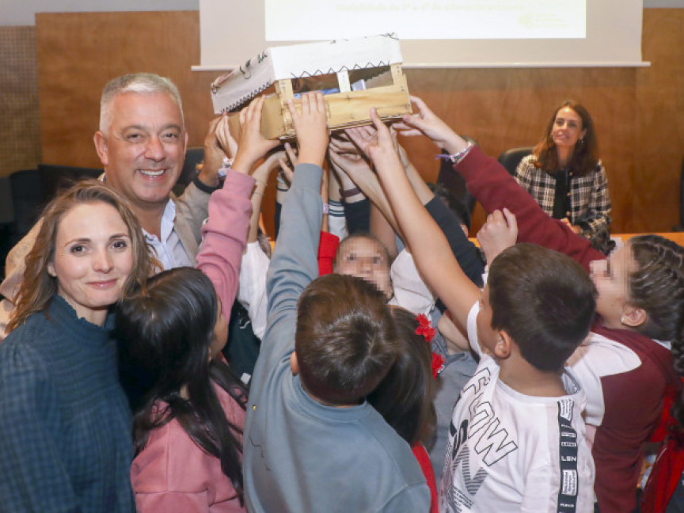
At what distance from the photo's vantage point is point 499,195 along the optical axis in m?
1.68

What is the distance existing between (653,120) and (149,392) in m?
5.01

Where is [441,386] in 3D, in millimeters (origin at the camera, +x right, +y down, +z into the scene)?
(253, 332, 1713)

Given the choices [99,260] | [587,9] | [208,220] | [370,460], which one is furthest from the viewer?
[587,9]

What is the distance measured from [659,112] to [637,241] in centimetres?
417

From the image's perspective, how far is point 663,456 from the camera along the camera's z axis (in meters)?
1.82

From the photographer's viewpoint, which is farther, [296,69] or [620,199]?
[620,199]

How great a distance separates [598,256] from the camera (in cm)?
175

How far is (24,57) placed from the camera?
494 cm

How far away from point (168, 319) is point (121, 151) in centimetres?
67

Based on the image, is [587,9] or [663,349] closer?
[663,349]

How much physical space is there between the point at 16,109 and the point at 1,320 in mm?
4043

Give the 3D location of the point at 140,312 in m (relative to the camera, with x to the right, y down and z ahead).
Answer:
(-0.41, 0.11, 1.36)

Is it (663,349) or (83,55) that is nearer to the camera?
(663,349)

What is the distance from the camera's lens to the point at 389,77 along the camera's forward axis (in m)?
1.65

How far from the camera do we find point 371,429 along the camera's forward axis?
116 cm

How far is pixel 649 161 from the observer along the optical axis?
535 centimetres

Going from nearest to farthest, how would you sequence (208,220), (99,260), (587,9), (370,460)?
(370,460) → (99,260) → (208,220) → (587,9)

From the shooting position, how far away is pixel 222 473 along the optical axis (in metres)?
1.37

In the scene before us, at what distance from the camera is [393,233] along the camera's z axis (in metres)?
2.15

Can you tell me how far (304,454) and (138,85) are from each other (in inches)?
44.8

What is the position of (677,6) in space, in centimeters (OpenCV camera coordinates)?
(266, -198, 533)

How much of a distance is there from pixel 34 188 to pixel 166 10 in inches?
64.0
